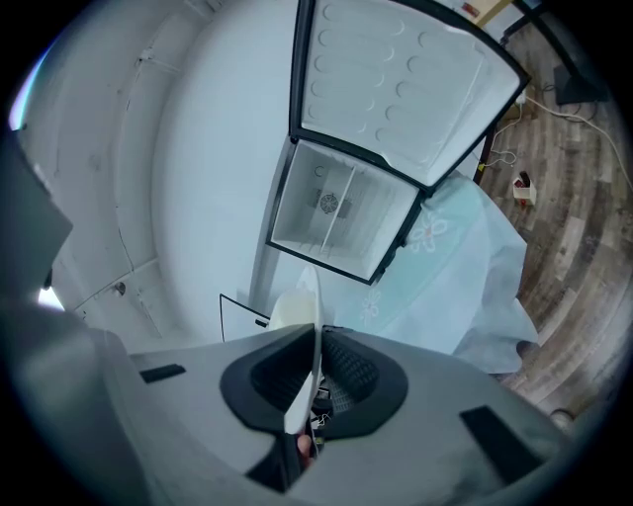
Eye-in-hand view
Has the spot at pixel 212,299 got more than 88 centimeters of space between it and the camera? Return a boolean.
true
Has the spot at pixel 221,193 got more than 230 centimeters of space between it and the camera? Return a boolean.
false
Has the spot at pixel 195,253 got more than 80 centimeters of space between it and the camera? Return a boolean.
true
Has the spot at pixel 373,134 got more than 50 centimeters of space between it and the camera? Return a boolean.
false
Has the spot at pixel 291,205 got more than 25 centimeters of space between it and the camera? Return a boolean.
true
